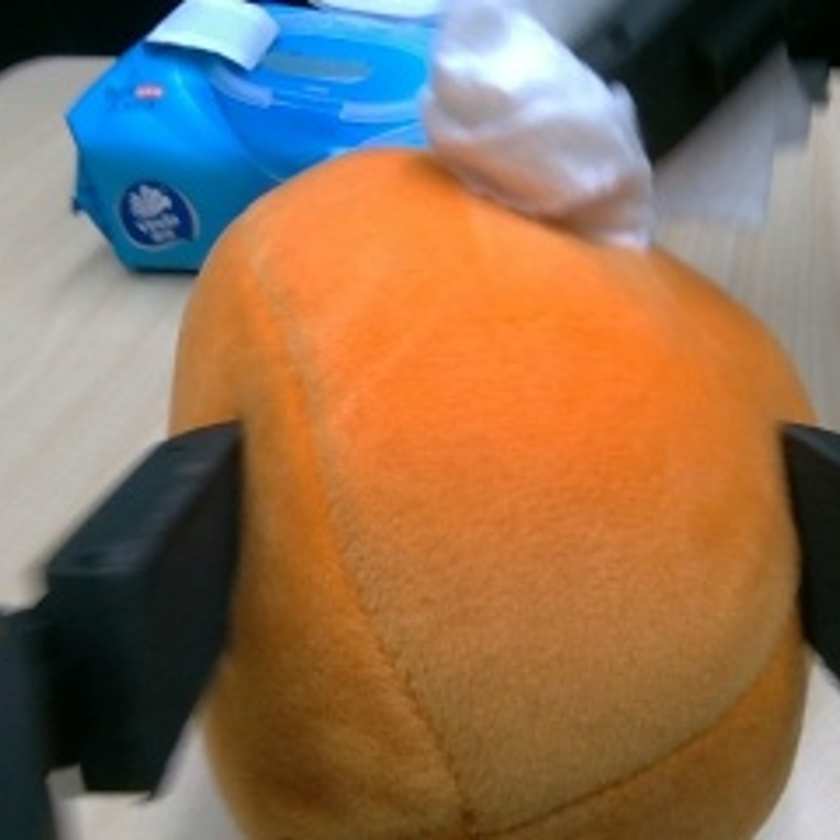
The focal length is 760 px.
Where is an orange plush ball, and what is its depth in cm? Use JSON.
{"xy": [505, 526], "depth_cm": 7.3}
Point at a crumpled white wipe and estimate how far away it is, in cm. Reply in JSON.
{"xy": [533, 120], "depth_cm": 10.0}
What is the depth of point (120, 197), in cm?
29.2
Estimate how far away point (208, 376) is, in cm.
9.3
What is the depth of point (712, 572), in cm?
7.7
